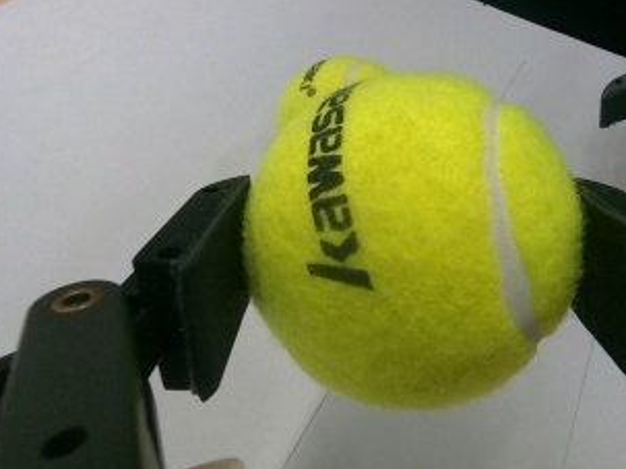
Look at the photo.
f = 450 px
- Could a parallel gripper set to 3 cm close around the tennis ball near [414, 226]?
A. Yes B. No
- B
